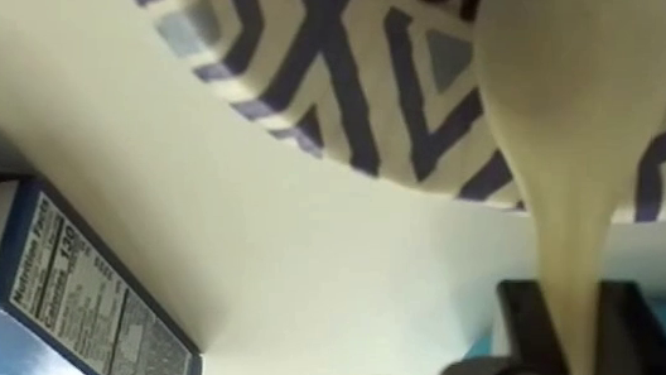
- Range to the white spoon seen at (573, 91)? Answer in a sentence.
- I'd say 6.4 inches.
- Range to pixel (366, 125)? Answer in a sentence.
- I'd say 6.6 inches.
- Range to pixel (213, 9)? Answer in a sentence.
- I'd say 5.5 inches.
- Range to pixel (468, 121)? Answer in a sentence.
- I'd say 7.0 inches.
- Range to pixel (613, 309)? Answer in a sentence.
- I'd say 6.0 inches.
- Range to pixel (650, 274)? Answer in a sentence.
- I'd say 11.1 inches.
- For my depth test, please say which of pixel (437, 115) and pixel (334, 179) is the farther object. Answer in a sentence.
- I'd go with pixel (334, 179).
